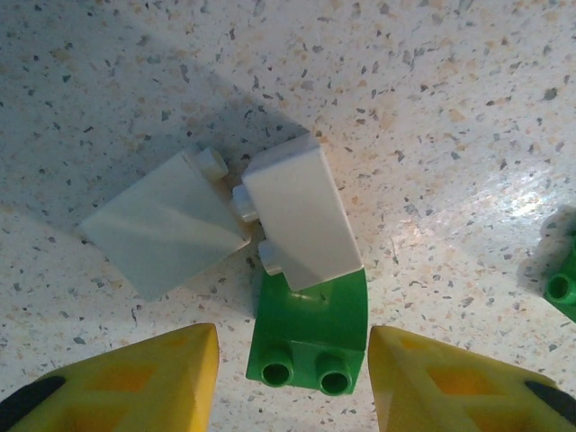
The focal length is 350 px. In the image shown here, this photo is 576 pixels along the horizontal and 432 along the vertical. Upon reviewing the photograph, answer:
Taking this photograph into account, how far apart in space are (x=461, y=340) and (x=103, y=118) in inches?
5.60

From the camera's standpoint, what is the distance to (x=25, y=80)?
3.98 inches

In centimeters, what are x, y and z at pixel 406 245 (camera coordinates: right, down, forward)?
(3.9, 1.0, 11.6)

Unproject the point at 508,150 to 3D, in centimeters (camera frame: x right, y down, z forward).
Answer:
(6.7, -2.0, 10.6)

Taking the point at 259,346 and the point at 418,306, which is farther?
the point at 418,306

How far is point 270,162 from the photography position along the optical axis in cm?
8.0

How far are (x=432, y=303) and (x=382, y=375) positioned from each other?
0.05m

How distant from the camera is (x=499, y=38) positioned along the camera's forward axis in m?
0.10

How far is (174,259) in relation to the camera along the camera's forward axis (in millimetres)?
102

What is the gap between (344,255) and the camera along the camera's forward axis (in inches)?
3.42

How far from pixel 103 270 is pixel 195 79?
7.2 cm

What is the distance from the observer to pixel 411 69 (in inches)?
3.90

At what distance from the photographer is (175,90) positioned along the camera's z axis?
0.333 ft

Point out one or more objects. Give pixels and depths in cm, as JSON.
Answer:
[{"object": "green lego", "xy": [310, 336], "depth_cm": 9.6}]

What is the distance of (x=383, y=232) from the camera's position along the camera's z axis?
0.12m

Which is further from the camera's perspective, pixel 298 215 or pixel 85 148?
pixel 85 148

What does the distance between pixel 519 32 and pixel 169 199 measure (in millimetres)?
107

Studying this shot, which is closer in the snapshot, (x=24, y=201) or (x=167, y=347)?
(x=167, y=347)
